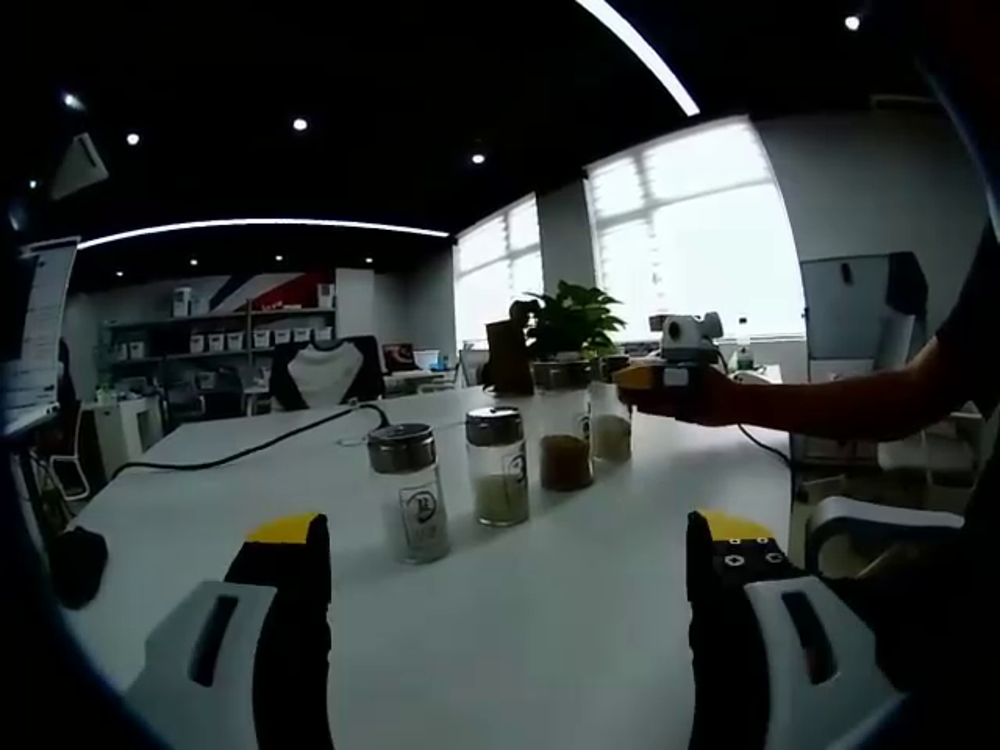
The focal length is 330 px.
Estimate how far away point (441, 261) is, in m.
4.608
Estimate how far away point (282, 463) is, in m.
0.378
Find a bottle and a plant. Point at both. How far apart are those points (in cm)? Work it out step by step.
Bottle: at (400, 449), depth ≈ 17.9 cm
Plant: at (571, 321), depth ≈ 101.0 cm
Difference across the image ≈ 32.7 cm
Depth difference = 101.0 - 17.9 = 83.1 cm
Total distance = √(difference across the image² + depth difference²) = √(32.7² + 83.1²) = 89.3 cm
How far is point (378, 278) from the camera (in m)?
5.103
